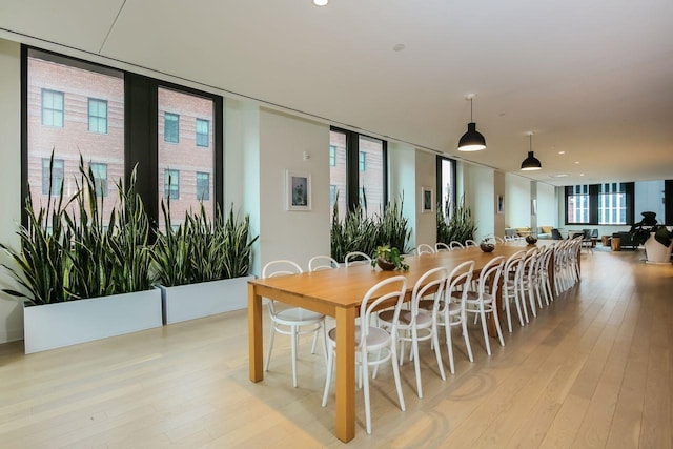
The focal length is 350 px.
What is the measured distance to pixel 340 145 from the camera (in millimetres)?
6594

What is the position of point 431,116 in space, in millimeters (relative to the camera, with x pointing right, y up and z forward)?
(1350, 1536, 5031)

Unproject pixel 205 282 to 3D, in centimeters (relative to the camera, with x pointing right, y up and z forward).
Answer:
(-161, -71, 436)

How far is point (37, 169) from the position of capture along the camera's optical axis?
366 centimetres

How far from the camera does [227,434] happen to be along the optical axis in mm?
2023

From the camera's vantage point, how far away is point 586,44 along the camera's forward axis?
9.53ft

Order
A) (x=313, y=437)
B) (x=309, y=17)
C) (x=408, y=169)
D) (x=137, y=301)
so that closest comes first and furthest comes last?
1. (x=313, y=437)
2. (x=309, y=17)
3. (x=137, y=301)
4. (x=408, y=169)

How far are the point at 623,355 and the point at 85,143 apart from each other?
578 cm

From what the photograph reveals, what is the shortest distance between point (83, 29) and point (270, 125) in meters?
2.44

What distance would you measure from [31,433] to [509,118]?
5870 mm

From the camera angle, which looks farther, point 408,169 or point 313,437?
point 408,169

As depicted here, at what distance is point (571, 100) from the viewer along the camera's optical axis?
14.1 feet

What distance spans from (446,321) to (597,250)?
1272 cm

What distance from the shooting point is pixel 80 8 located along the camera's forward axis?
2488 mm

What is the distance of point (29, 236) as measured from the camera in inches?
129

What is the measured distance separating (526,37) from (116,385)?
4.09m

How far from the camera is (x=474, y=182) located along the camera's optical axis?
1044cm

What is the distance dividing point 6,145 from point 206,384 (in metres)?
3.08

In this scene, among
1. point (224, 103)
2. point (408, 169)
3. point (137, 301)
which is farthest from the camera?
point (408, 169)

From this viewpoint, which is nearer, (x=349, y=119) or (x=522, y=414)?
(x=522, y=414)

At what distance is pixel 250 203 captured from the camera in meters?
5.01

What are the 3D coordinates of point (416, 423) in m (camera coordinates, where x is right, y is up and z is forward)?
(0.48, -1.19, 2.13)
